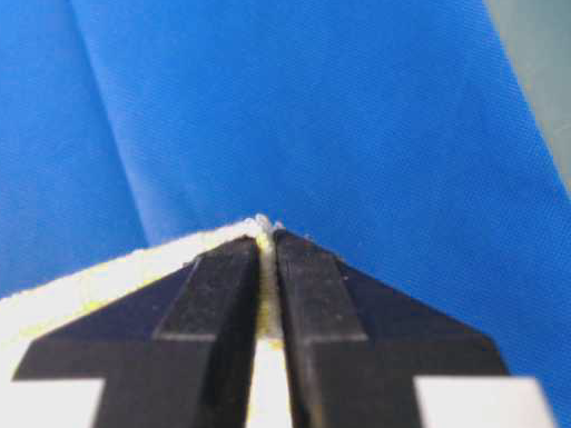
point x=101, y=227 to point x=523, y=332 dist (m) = 0.153
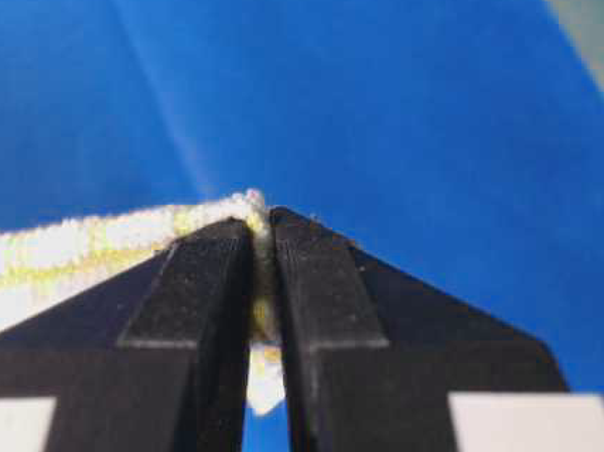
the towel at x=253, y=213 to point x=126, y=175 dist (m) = 0.183
